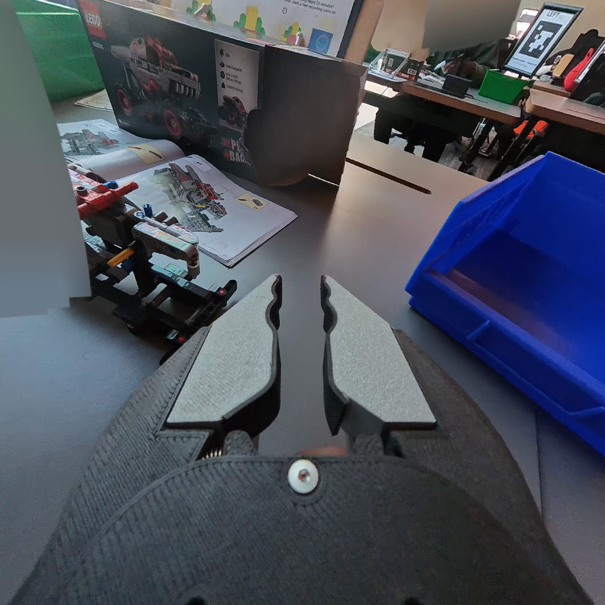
- Is pixel (557, 528) nearer to the camera than pixel (210, 129), or the other way round?
(A) pixel (557, 528)
(B) pixel (210, 129)
- (A)
- Tell me how far into the scene pixel (555, 164) sits, measured from the camera.
(A) 0.31 metres
(B) 0.58 metres
(C) 1.08 metres
(D) 0.17 metres
- (A)
- Give the depth of pixel (573, 445) relative to the camera.
(A) 0.19 metres
(B) 0.11 metres
(C) 0.07 metres
- (A)
